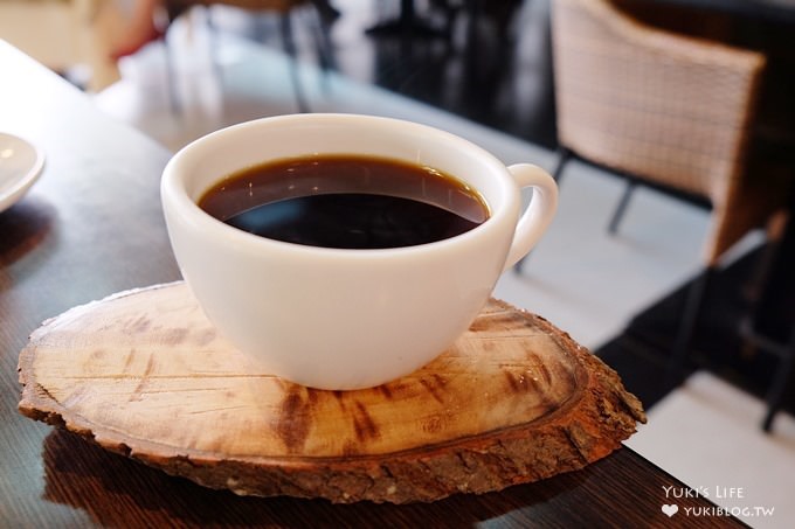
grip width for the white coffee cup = 10.6 cm.
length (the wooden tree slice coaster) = 19.1 cm.
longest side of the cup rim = 10.7 cm.
